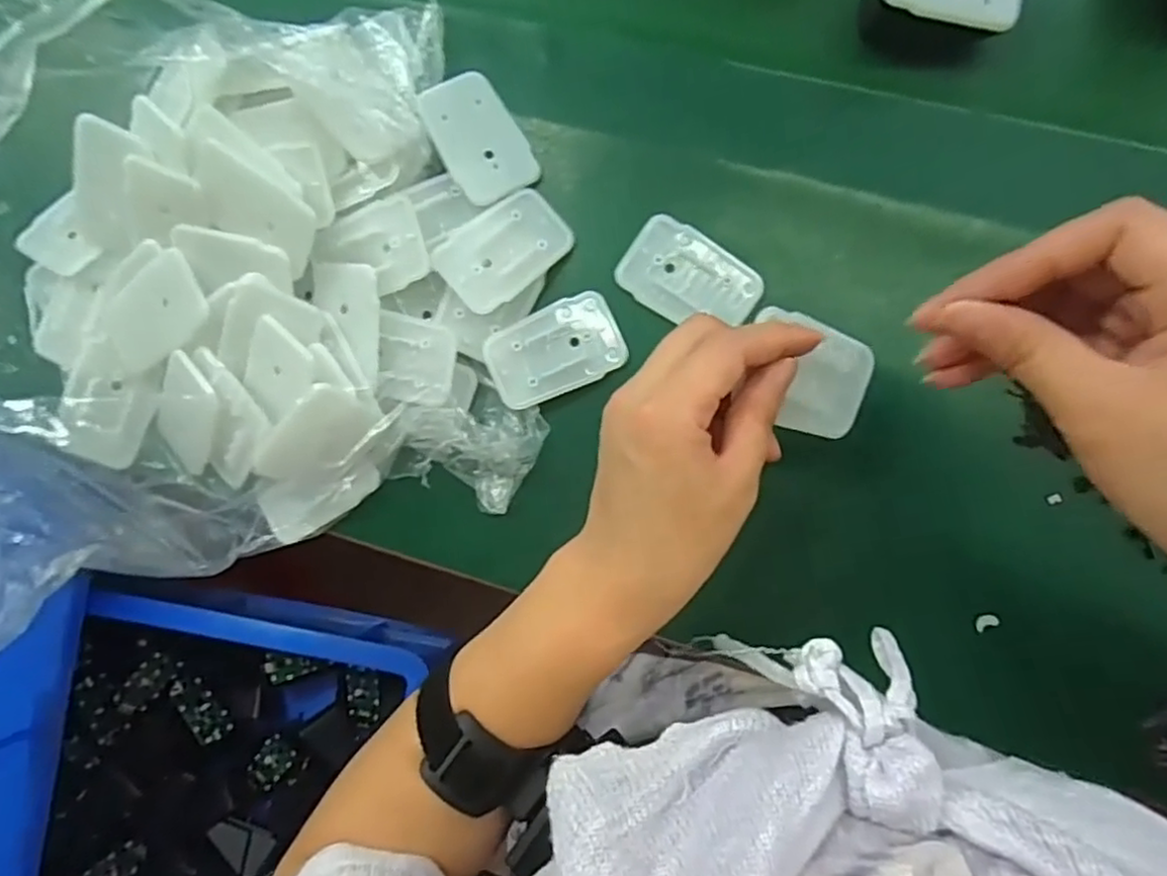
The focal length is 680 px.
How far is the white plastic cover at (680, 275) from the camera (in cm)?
35.3
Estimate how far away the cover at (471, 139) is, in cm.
35.8
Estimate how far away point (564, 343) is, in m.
0.353
